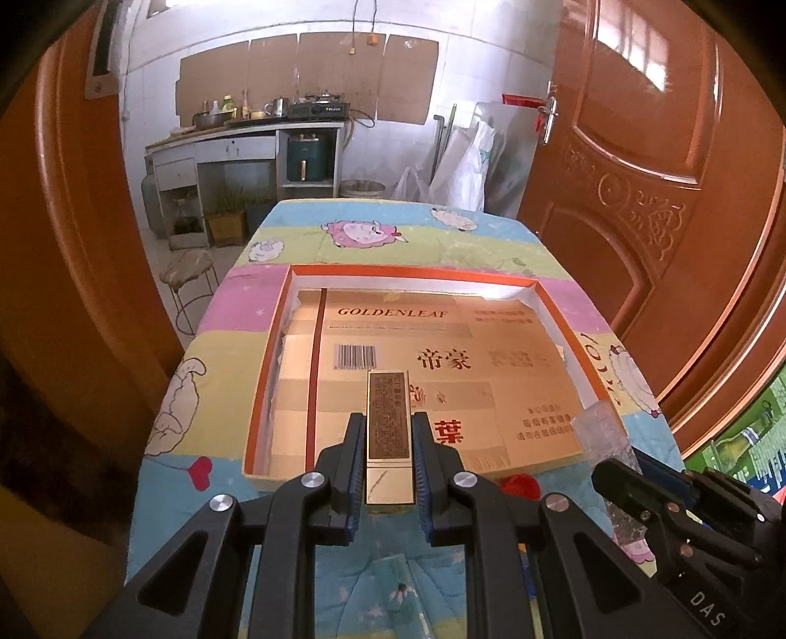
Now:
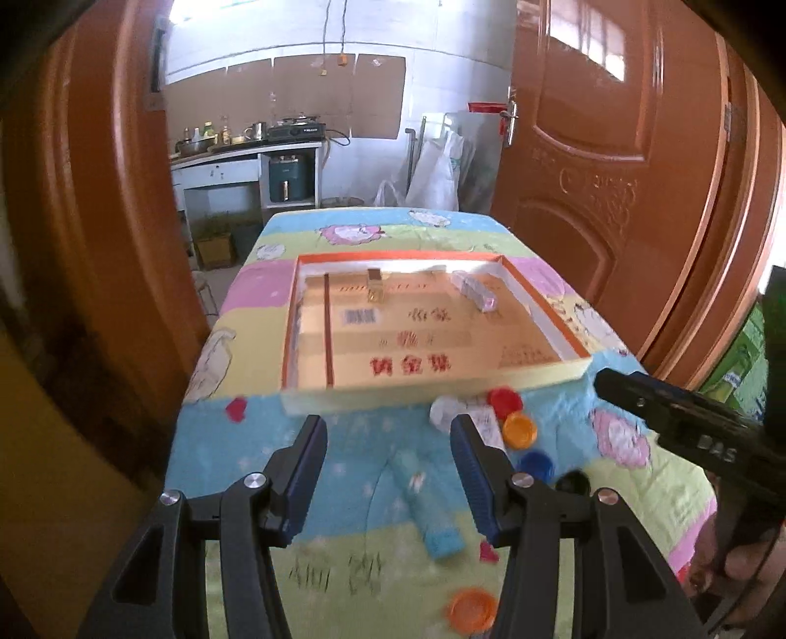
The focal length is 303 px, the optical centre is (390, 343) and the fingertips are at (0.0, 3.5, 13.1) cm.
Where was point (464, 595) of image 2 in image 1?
out of view
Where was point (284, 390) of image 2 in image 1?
[248, 473]
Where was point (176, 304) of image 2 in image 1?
[128, 330]
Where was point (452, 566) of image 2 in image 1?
out of view
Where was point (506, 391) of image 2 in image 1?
[524, 477]
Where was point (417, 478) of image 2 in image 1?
[401, 591]
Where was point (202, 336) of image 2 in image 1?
[171, 365]
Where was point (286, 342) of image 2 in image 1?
[258, 389]
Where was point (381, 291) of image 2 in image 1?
[387, 318]
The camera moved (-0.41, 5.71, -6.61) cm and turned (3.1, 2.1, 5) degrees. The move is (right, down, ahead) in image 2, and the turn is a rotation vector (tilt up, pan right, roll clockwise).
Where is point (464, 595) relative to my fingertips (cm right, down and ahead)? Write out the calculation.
In image 1: out of view, so can't triangulate
Depth ≈ 13.2 cm
Right of the camera ≈ 4.5 cm
Down from the camera ≈ 15.3 cm
From the fingertips = (right, down, depth) − fingertips = (4.5, 15.3, 13.2) − (0.0, 3.5, 13.1) = (4.5, 11.8, 0.1) cm
Is that point where the fingertips would close? no
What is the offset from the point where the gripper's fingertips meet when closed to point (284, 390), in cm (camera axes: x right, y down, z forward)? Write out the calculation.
In image 1: (248, 473)
Lens distortion: too large to triangulate
Depth ≈ 20.9 cm
Right of the camera ≈ -7.7 cm
Down from the camera ≈ 3.4 cm
From the fingertips = (right, down, depth) − fingertips = (-7.7, 3.4, 20.9) − (0.0, 3.5, 13.1) = (-7.7, -0.1, 7.8) cm
Is that point where the fingertips would close? no
